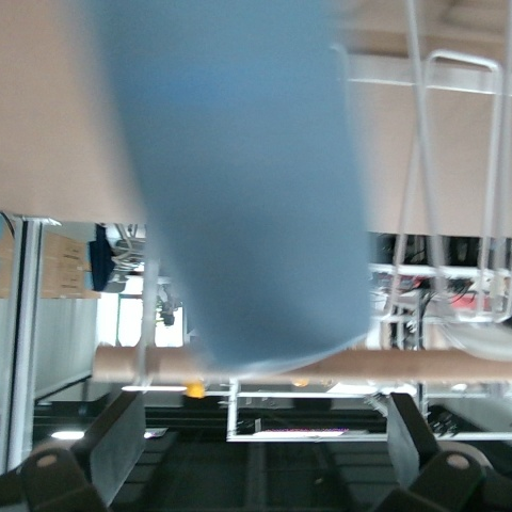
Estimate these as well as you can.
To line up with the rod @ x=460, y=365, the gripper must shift right.
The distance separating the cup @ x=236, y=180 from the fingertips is 93 mm.
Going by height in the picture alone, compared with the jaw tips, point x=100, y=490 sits lower.
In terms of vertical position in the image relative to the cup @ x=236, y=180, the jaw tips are further down.
